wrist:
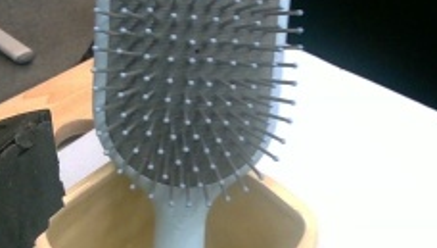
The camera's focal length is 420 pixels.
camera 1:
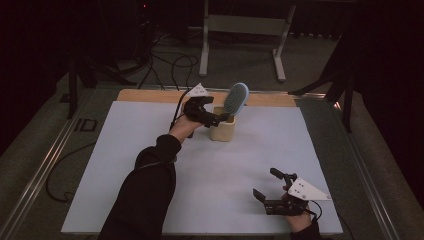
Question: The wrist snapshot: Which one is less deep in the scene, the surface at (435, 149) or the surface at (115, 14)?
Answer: the surface at (115, 14)

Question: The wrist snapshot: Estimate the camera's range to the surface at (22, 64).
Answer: about 144.2 cm

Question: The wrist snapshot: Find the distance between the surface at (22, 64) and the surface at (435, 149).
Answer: about 139.6 cm

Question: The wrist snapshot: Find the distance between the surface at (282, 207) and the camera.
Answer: about 17.0 cm

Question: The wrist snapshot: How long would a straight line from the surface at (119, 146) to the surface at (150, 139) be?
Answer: about 1.2 cm

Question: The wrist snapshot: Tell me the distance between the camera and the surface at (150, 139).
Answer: about 14.8 cm

